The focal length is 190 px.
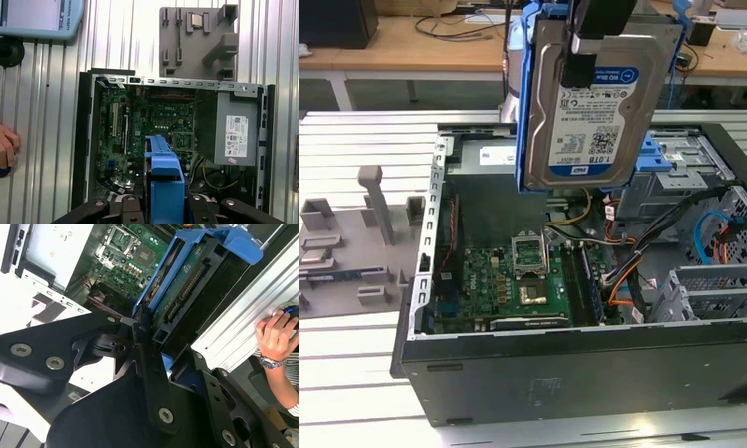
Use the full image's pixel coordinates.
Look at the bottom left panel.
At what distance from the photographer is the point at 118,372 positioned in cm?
11.0

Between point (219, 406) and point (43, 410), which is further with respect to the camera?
point (219, 406)

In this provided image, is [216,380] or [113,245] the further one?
[113,245]

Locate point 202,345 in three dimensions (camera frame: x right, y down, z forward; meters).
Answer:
(0.169, 0.033, 0.584)

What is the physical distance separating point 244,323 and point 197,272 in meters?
0.498

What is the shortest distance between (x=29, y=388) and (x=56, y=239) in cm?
30.3

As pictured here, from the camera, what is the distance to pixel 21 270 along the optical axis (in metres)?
0.308

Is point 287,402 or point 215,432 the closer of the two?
point 215,432

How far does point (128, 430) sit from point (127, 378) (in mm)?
24

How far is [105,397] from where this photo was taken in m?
0.070

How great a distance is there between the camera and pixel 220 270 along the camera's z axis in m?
0.105

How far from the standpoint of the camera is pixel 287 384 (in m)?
0.642

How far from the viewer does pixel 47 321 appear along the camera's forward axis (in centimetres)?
39.8

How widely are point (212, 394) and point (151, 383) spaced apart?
0.033 m

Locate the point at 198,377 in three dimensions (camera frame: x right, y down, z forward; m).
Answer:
(0.028, 0.024, 0.103)

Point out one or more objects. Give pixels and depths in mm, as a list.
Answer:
- disk (186, 279): 117 mm

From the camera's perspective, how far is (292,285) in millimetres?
474

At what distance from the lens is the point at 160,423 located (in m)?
0.062
